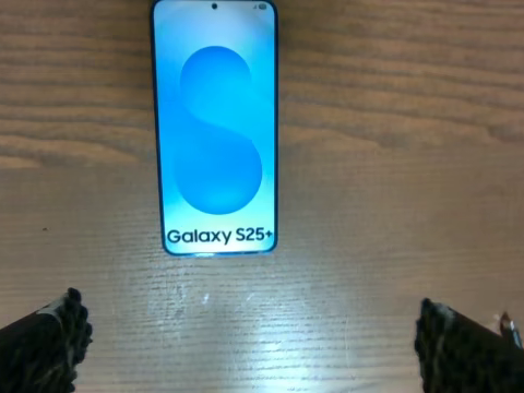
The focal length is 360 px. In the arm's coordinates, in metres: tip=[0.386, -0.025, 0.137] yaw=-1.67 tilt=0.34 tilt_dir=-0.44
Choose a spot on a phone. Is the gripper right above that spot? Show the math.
Phone: pixel (214, 37)
Spot straight below the gripper: (228, 219)
Offset right in the picture: about -0.009 m
Offset up in the picture: about 0.110 m
Picture right, in the arm's axes = (cos(yaw), sin(yaw)) = (cos(-1.67), sin(-1.67)) = (-0.099, -0.995)
Picture up, in the arm's axes = (-sin(yaw), cos(yaw)) = (0.995, -0.099)
Move = offset right * picture right + offset up * picture up = -0.009 * (-0.099, -0.995) + 0.110 * (0.995, -0.099) = (0.110, -0.002) m
Target = tip + move = (0.386, -0.025) + (0.110, -0.002) = (0.496, -0.027) m
Distance to move = sqrt(0.110^2 + (-0.002)^2) = 0.110 m
Lined up (within 0.02 m)? 0.110 >= 0.02, so no
